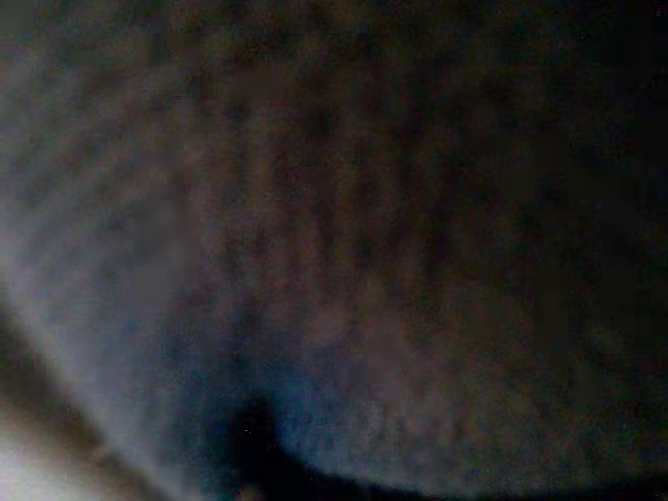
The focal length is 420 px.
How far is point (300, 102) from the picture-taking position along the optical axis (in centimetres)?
5.9

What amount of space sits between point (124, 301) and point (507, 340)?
0.08 metres

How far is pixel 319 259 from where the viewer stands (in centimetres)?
6.6

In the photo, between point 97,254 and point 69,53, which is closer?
point 69,53

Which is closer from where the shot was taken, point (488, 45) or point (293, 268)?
point (488, 45)

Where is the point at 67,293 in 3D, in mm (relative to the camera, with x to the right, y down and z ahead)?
(-58, 11, 91)

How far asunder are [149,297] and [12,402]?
0.094ft

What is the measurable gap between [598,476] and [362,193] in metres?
0.06

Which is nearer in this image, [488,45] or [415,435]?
[488,45]

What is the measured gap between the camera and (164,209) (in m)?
0.07

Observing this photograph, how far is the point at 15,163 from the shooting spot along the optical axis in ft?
0.21

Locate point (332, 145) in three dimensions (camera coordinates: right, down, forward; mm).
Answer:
(0, -16, 69)

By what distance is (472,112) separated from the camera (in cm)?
6.4

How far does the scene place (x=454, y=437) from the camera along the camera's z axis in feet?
0.21

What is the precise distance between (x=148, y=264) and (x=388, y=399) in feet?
0.17

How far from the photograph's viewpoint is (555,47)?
0.05 meters

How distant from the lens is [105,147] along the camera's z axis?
6.1cm

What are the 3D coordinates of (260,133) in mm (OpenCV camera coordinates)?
(-11, -16, 60)

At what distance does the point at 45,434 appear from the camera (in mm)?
73

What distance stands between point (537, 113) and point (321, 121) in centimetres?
3.0
